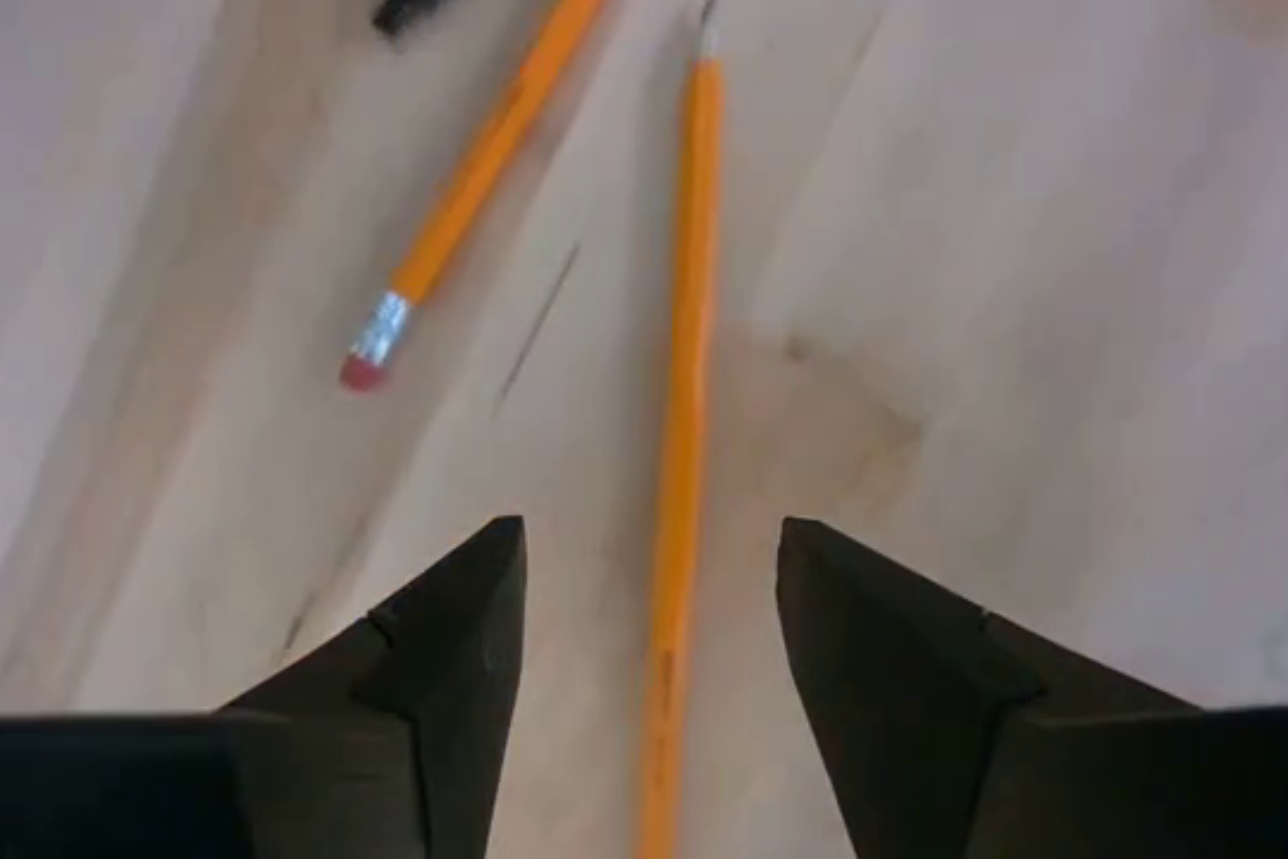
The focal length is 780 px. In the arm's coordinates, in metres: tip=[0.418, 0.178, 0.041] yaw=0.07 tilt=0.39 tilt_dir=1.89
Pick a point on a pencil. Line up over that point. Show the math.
Pencil: pixel (456, 206)
Spot straight below the gripper: (667, 522)
Error right in the image: about -0.040 m
Error up in the image: about 0.060 m
Image right, in the arm's axes = (cos(yaw), sin(yaw)) = (cos(0.07), sin(0.07)) = (0.998, 0.070)
Image up, in the arm's axes = (-sin(yaw), cos(yaw)) = (-0.070, 0.998)
Move = error right * image right + error up * image up = -0.040 * (0.998, 0.070) + 0.060 * (-0.070, 0.998) = (-0.044, 0.057) m
Target = tip + move = (0.418, 0.178) + (-0.044, 0.057) = (0.374, 0.235) m
Length of the move = sqrt((-0.044)^2 + 0.057^2) = 0.072 m
Lined up before moving (within 0.02 m)? 0.072 >= 0.02, so no
